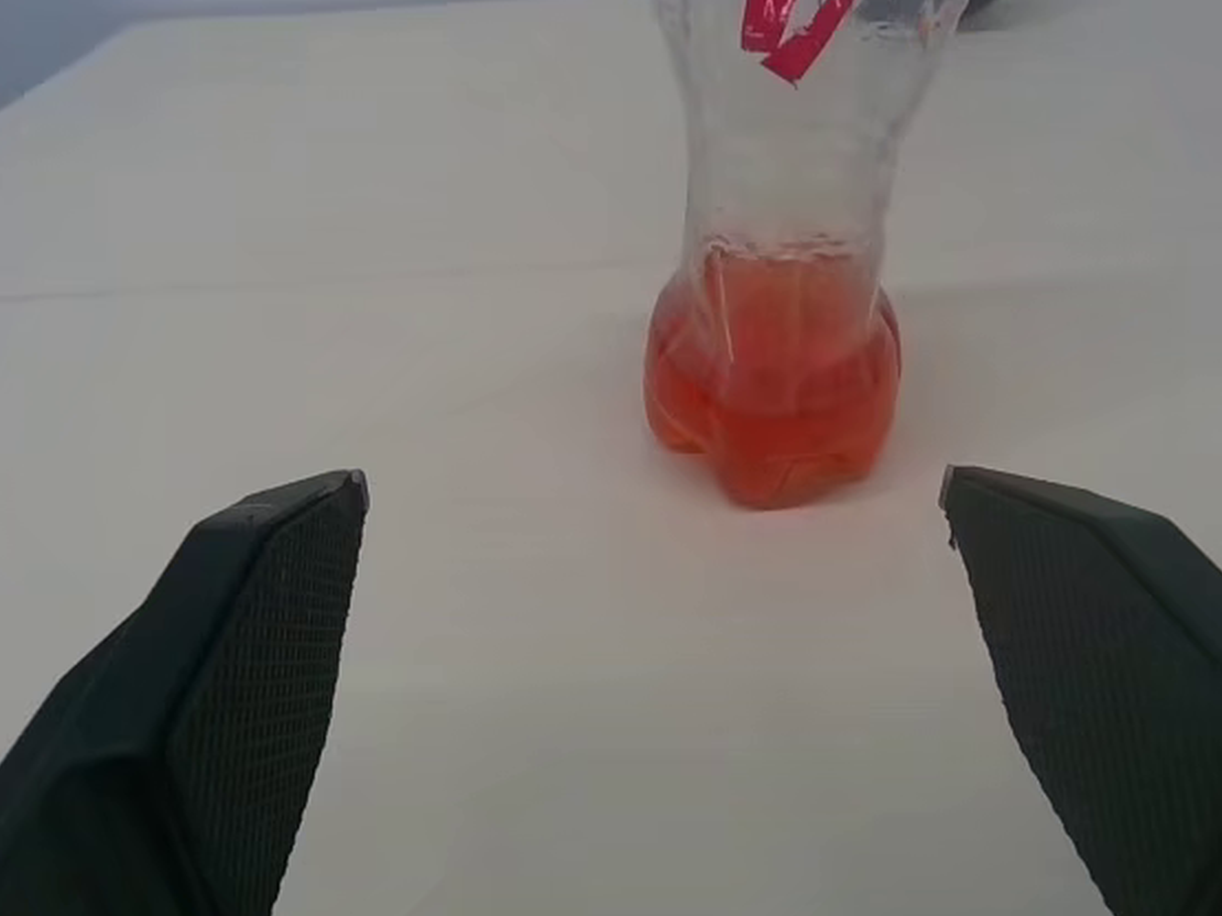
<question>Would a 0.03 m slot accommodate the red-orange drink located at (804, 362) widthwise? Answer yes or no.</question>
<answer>no</answer>
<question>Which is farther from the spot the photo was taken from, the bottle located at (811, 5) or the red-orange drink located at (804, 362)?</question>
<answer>red-orange drink</answer>
